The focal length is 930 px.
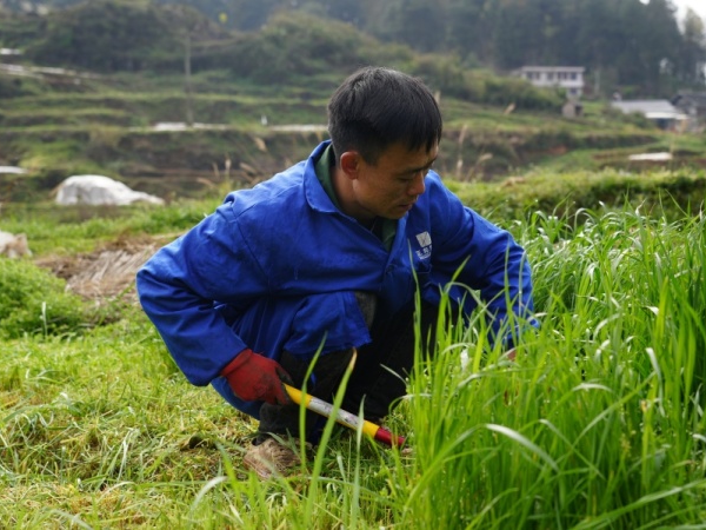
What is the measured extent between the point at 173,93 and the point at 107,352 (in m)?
36.8

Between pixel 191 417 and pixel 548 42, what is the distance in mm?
53684

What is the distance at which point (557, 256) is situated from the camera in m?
2.87

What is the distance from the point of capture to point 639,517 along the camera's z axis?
149 cm

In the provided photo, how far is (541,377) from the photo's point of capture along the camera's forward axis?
61.8 inches

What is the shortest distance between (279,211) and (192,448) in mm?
762

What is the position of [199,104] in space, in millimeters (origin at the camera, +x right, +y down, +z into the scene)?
(-6226, -6511, 37539)

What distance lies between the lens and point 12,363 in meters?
3.38

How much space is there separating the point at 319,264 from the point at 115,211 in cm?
1127

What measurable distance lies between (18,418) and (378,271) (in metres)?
1.19

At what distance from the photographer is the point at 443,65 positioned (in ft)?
131

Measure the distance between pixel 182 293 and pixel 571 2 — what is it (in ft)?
186

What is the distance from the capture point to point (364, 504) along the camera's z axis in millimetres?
2018

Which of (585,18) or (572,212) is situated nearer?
(572,212)

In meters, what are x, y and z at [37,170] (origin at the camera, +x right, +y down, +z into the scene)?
(-9.13, -2.74, 26.73)

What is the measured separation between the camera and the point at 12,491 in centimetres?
222

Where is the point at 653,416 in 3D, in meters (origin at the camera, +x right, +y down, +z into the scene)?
(0.50, 0.25, 1.55)

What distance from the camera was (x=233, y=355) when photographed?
2218mm

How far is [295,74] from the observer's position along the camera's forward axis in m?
44.8

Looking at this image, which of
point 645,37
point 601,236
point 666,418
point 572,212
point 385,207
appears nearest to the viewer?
point 666,418

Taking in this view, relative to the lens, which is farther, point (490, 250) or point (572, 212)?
point (572, 212)

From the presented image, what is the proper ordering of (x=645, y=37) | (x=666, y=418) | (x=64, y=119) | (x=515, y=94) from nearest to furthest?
(x=666, y=418)
(x=64, y=119)
(x=515, y=94)
(x=645, y=37)

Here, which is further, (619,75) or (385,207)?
(619,75)
